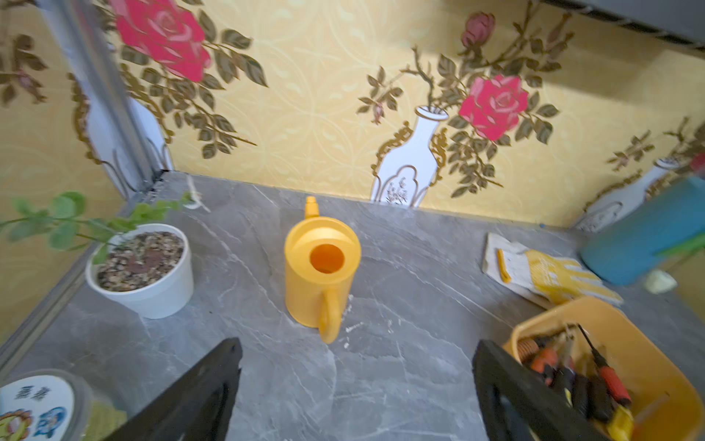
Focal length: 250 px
From this photo, how wide is the watering can at <322, 275> (millimeters)? Digits only.
Answer:
78
Tell me how far into the scene the watering can at <322, 275> sits, measured from the camera. [millimeters] Digits only.
Answer:
271
From end to end, how long is the watering can at <322, 275> (millimeters)? Digits only.
Answer:
139
